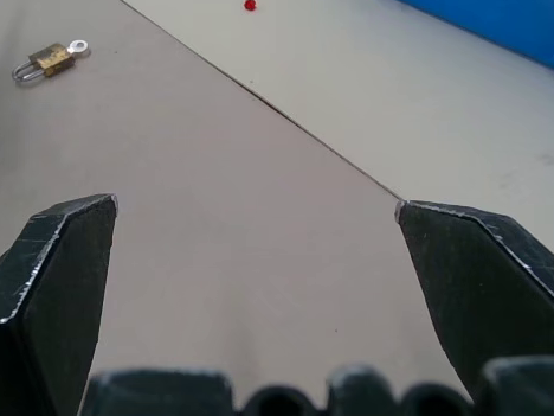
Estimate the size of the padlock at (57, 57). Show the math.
Physical size ≈ 6.2 cm
Edge pixels: (13, 79), (87, 44)
Apparent size = √((87 - 13)² + (79 - 44)²) = 82 px
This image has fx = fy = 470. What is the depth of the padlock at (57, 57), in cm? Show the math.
Depth = focal length · physical size / apparent size = 470 · 6.2 / 82 = 35.5 cm
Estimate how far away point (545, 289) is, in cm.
6.1
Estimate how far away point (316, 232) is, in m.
0.24
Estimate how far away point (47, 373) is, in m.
0.06
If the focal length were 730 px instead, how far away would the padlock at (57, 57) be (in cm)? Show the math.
Depth = focal length · physical size / apparent size = 730 · 6.2 / 82 = 55.2 cm
